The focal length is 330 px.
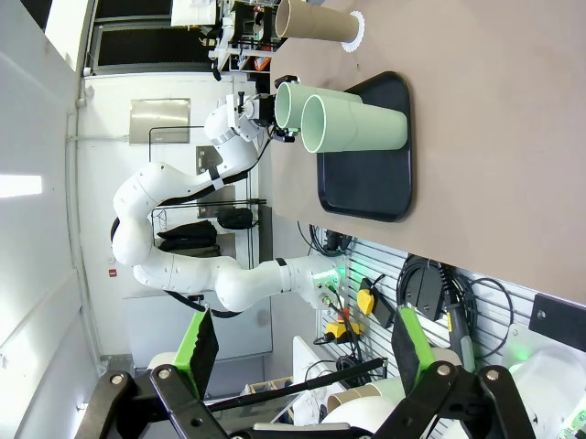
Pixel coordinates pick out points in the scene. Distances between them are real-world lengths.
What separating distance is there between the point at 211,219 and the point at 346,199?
371.8cm

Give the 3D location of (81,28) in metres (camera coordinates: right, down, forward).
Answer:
(-2.799, -2.633, 3.152)

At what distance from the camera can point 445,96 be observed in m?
0.420

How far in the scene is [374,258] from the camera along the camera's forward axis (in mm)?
880

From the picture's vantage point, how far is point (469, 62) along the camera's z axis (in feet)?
1.200

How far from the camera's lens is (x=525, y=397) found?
13.17 inches

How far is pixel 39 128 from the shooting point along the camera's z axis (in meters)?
2.604

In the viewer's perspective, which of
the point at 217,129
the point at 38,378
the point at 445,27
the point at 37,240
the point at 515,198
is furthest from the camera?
the point at 37,240

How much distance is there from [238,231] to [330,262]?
348.4 cm

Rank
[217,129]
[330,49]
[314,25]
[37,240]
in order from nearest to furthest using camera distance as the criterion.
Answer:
[314,25], [330,49], [217,129], [37,240]

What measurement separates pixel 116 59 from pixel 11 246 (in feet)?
9.959

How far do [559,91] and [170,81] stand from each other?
451.7 cm

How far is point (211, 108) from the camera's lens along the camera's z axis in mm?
4119

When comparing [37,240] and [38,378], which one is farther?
[37,240]

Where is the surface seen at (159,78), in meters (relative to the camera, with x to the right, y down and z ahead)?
(-1.785, -2.006, 3.872)

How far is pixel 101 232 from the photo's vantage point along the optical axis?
153.46 inches

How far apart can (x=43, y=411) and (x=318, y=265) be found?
3217 millimetres

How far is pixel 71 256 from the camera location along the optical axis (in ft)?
11.845

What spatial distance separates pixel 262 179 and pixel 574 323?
4.223 m

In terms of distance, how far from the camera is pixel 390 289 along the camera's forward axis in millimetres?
817

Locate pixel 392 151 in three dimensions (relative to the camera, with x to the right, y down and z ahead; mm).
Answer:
(171, -135, 552)

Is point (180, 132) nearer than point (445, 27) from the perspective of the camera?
No

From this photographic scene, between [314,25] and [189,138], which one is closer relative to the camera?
[314,25]
